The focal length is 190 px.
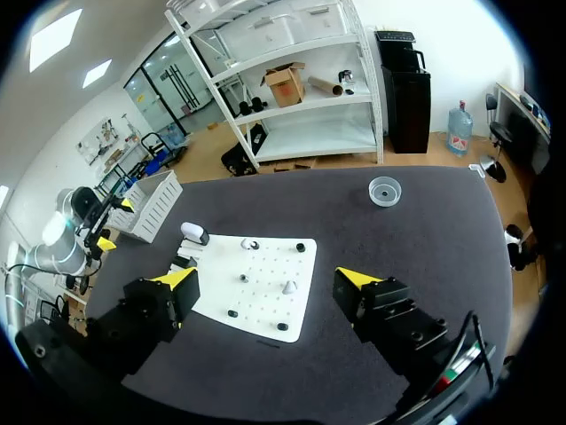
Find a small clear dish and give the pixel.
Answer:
[385,189]

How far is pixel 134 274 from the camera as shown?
38.0 cm

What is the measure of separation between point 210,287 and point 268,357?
157 millimetres

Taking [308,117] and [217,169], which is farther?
[217,169]

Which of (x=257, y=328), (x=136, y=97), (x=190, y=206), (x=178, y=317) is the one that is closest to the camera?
(x=178, y=317)

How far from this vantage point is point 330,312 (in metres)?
0.219

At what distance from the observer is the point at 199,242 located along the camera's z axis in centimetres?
34.6

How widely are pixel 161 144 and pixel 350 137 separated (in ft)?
10.504

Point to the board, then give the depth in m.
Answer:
(266,302), 0.250 m

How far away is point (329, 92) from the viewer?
42.06 inches

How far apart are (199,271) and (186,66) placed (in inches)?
154.45

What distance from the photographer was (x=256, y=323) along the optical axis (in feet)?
0.763

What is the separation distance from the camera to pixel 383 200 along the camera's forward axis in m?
0.295

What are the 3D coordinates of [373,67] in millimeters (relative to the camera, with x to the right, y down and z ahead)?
(560, -857, 777)

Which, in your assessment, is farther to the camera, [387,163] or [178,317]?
[387,163]

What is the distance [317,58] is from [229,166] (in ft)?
4.407

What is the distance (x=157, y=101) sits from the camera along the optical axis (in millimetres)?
2892

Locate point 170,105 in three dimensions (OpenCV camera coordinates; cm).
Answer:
(-241.4, -233.6, 304.9)

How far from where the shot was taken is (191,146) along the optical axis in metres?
3.183
